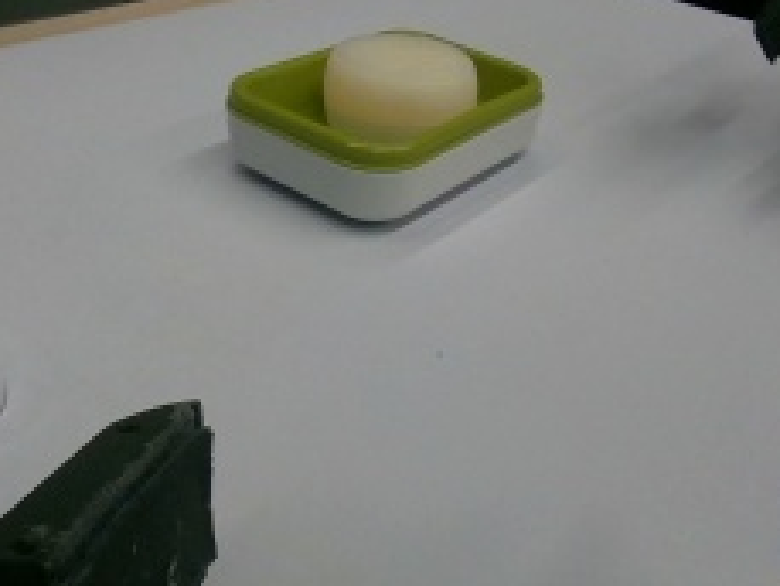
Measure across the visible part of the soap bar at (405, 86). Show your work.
Real size: about 6.4 cm
Opposite edges: (325, 86), (475, 86)
Size in the image = 475 - 325 = 150 px
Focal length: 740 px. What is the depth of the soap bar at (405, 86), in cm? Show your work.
Depth = focal length * real size / size in the image = 740 * 6.4 / 150 = 31.6 cm
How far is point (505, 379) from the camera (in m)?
0.246
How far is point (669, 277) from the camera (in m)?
0.302
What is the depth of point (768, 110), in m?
0.450
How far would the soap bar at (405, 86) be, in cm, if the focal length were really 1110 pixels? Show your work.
Depth = focal length * real size / size in the image = 1110 * 6.4 / 150 = 47.4 cm
